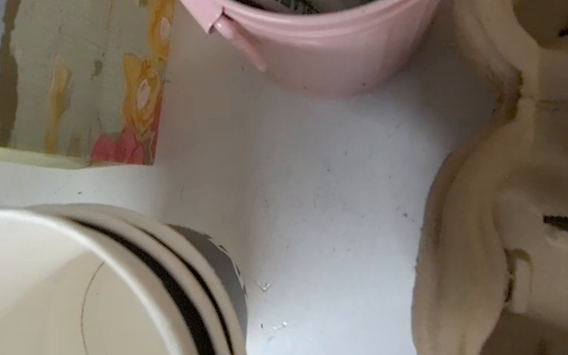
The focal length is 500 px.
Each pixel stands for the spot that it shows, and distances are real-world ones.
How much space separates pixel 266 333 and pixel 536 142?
0.134 m

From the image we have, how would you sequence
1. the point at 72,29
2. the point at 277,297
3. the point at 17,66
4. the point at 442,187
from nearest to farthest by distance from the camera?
the point at 17,66 → the point at 72,29 → the point at 442,187 → the point at 277,297

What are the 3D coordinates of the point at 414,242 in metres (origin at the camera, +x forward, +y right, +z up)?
(0.235, 0.054, -0.025)

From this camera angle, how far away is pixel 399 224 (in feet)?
0.775

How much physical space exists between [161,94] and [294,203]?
0.083 meters

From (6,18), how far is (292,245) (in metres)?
0.158

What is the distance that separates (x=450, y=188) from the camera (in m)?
0.177

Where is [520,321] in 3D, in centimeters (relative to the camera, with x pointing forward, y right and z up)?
(19.8, 7.9, -4.6)

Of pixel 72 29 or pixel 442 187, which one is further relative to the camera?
pixel 442 187

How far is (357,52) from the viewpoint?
163 millimetres

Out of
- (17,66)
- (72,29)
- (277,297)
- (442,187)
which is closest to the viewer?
(17,66)

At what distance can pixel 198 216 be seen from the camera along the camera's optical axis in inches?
9.66

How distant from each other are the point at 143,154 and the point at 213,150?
35 mm

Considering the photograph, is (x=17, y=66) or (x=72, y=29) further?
(x=72, y=29)

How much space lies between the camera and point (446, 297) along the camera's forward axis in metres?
0.168

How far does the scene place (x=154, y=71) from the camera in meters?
0.232

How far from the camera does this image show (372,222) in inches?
9.35

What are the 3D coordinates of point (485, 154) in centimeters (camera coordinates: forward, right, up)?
(17.4, 6.2, 0.8)

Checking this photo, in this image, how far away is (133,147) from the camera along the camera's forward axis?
222 mm

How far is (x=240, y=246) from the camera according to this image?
24.2cm

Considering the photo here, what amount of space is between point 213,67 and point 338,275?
0.110 meters

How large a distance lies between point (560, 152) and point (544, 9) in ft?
0.209
